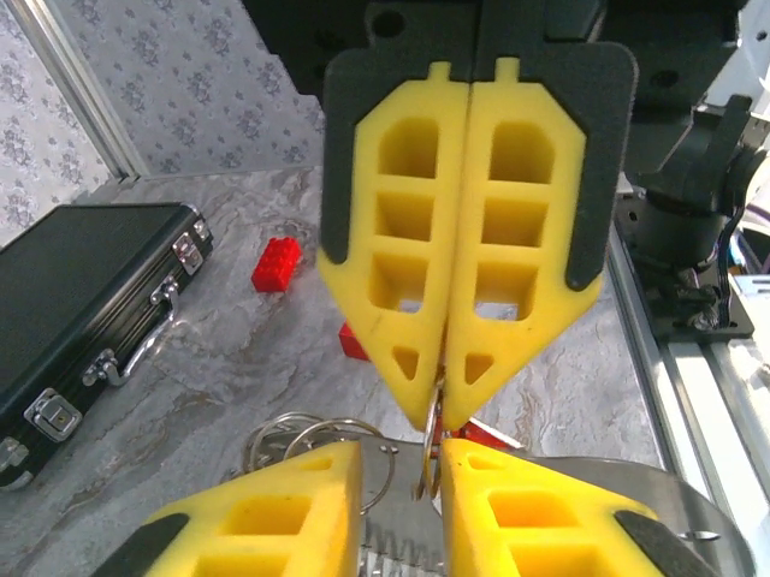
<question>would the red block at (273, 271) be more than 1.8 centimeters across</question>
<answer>Yes</answer>
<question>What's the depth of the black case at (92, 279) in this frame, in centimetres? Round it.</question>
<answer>From the viewpoint of this photo, the black case at (92, 279) is 43 centimeters away.</answer>
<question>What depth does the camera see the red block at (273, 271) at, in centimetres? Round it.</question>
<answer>From the viewpoint of this photo, the red block at (273, 271) is 47 centimeters away.</answer>
